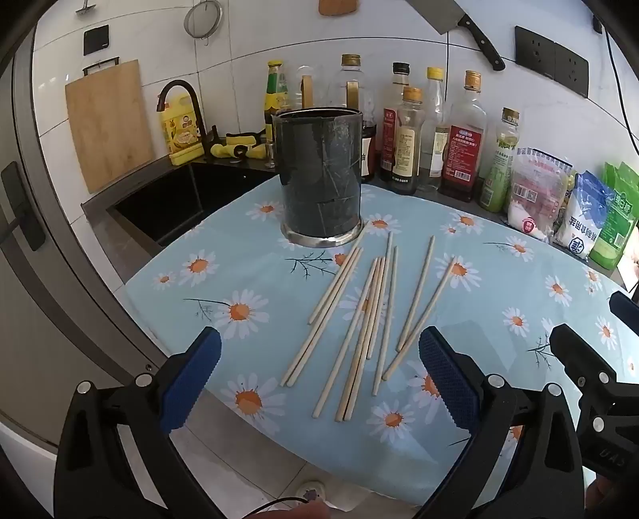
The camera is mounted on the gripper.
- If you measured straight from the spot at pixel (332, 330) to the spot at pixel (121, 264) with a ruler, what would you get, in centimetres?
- 36.0 centimetres or so.
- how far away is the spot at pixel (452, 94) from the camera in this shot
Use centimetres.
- Its depth is about 35.0 centimetres.
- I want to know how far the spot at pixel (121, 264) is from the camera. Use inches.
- About 12.4 inches.
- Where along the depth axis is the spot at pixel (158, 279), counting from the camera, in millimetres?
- It's roughly 284 millimetres from the lens.
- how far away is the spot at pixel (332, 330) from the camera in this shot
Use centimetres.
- Looks like 22.7 centimetres.
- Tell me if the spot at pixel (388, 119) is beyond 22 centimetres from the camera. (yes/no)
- Yes.
